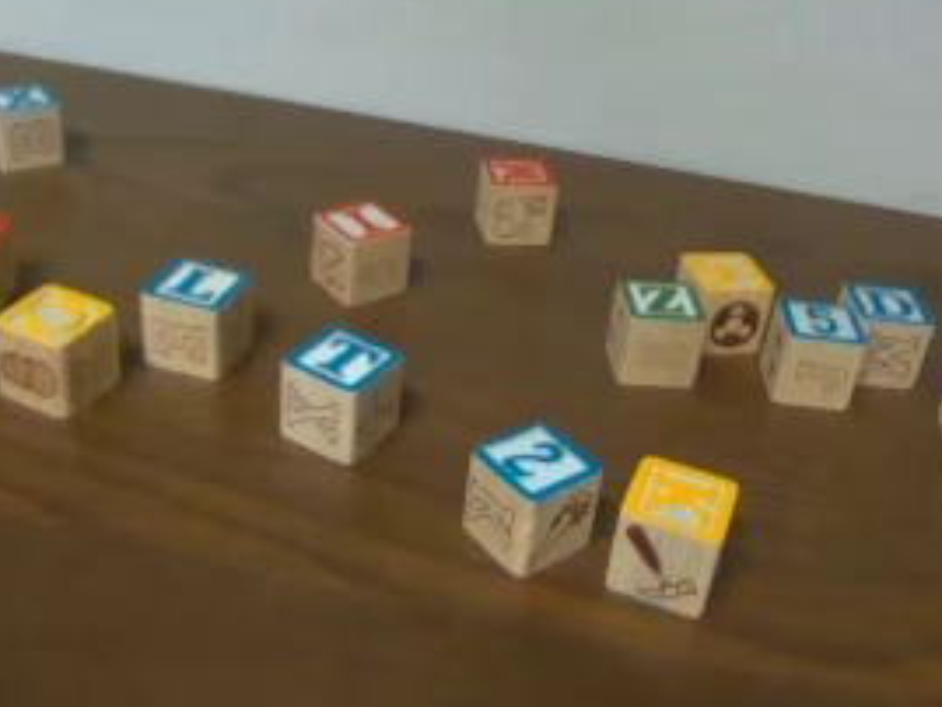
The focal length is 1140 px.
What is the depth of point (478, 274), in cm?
49.6
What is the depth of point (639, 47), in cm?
58.5
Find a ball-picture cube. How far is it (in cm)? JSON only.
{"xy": [197, 306], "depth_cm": 39.4}
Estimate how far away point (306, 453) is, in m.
0.381
